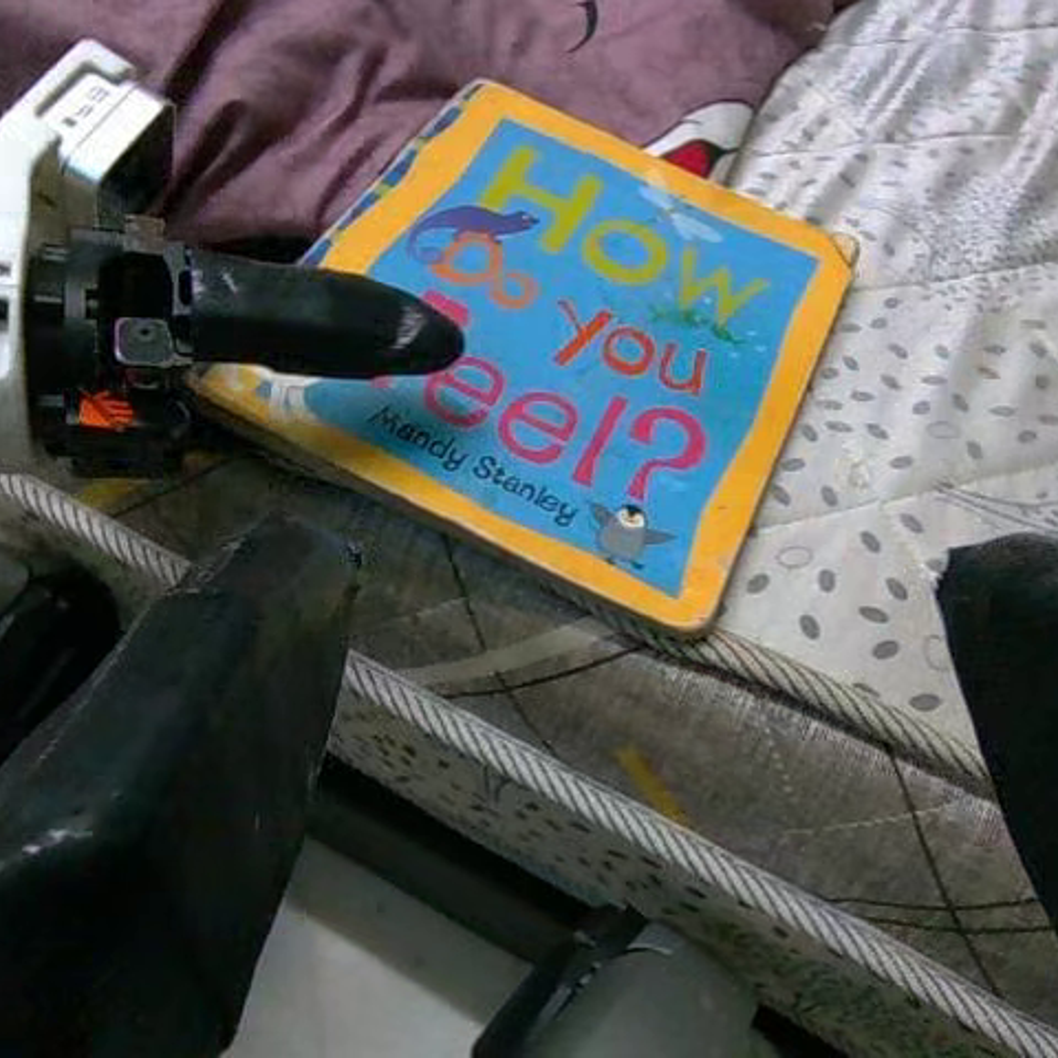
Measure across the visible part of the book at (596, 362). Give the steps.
True size: about 16.8 cm
Edge pixels: (322, 241), (780, 444)
Apparent size = sqrt((780 - 322)^2 + (444 - 241)^2) = 501 px
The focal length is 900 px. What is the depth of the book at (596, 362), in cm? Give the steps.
Distance from the camera = focal length * true size / apparent size = 900 * 16.8 / 501 = 30.2 cm
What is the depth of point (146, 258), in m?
0.212
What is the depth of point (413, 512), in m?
0.261
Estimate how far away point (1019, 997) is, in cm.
24.8
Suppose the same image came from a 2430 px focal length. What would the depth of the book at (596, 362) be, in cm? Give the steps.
Distance from the camera = focal length * true size / apparent size = 2430 * 16.8 / 501 = 81.5 cm
